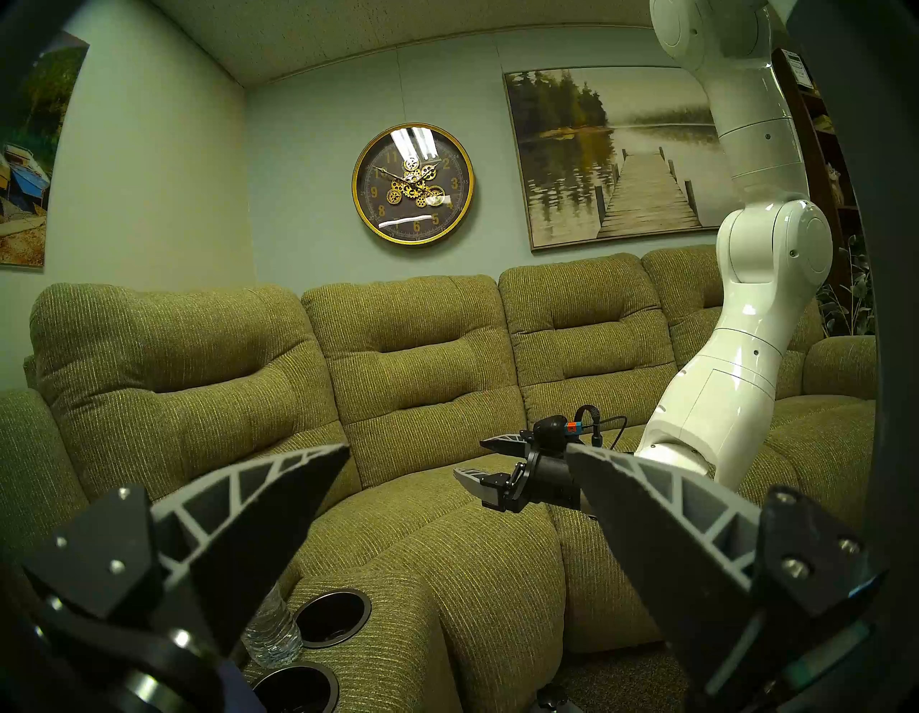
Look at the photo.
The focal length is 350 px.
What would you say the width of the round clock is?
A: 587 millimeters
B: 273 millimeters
A
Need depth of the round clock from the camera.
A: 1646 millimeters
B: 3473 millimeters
A
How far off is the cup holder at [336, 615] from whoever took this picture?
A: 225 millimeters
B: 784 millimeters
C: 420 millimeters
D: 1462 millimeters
C
